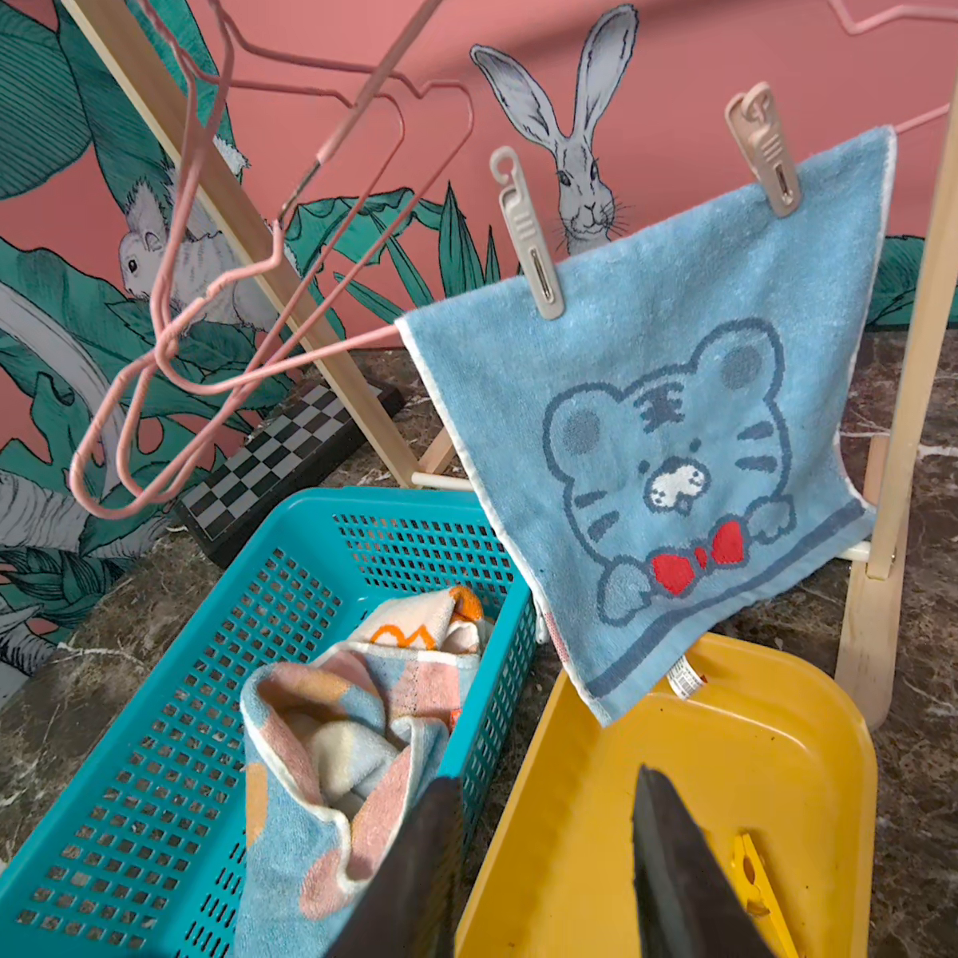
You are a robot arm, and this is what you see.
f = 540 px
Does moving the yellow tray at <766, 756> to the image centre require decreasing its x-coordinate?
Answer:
yes
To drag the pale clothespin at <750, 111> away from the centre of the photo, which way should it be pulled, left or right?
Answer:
right
